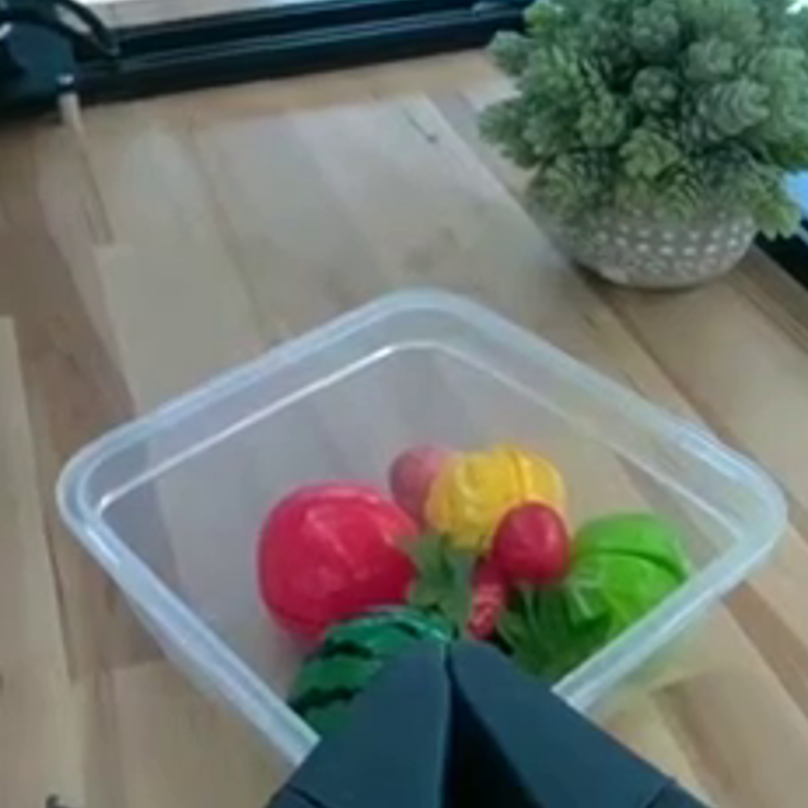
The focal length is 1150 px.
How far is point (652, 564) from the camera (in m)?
0.337
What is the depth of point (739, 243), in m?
0.514
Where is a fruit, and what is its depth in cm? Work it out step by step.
Location: (337, 529)
Edges: (257, 561), (410, 561)
Size in the image = 410 − 257 = 153 px
Actual size ≈ 5.0 cm
Depth = focal length × actual size / size in the image = 1150 × 5.0 / 153 = 37.6 cm
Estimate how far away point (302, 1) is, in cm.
80.1
